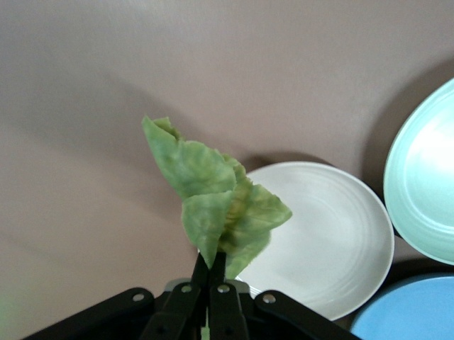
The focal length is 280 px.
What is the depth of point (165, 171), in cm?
14.4
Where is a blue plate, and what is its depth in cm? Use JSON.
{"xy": [415, 309], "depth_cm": 31.4}
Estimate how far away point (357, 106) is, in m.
0.256
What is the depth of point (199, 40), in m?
0.250
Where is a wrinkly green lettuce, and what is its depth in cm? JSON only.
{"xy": [230, 214], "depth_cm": 15.2}
